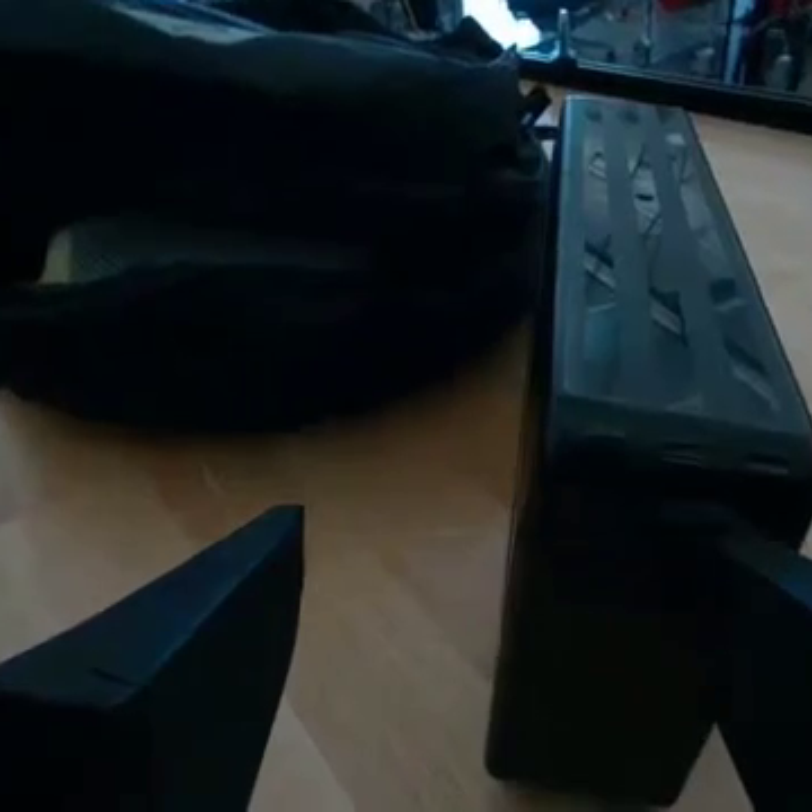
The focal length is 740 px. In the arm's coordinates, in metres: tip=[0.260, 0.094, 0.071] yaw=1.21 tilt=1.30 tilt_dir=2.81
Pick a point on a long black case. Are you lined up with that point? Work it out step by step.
Long black case: pixel (646, 407)
Going straight down, the gripper lands at: (501, 659)
Offset right in the picture: about 0.023 m
Offset up in the picture: about 0.002 m
Picture right, in the arm's axes = (cos(yaw), sin(yaw)) = (cos(1.21), sin(1.21)) = (0.353, 0.936)
Picture up, in the arm's axes = (-sin(yaw), cos(yaw)) = (-0.936, 0.353)
Move = offset right * picture right + offset up * picture up = 0.023 * (0.353, 0.936) + 0.002 * (-0.936, 0.353) = (0.006, 0.022) m
Goal = tip + move = (0.260, 0.094) + (0.006, 0.022) = (0.266, 0.116) m
Length of the move = sqrt(0.006^2 + 0.022^2) = 0.023 m
Lined up (within 0.02 m)? 0.023 >= 0.02, so no
